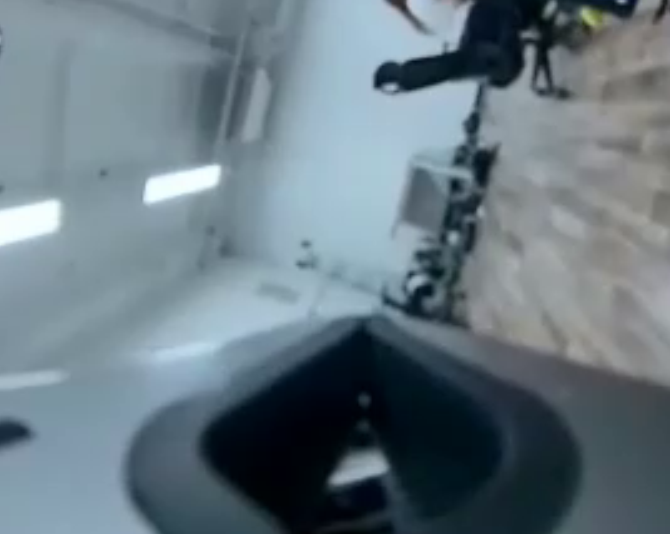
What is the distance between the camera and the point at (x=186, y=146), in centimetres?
about 420.3 cm
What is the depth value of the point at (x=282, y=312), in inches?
about 181.4 in
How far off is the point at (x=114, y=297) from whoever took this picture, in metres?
about 3.901 m
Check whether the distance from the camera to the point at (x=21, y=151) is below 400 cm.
yes
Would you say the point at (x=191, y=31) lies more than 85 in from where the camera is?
yes
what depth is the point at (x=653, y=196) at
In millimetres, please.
about 910 mm
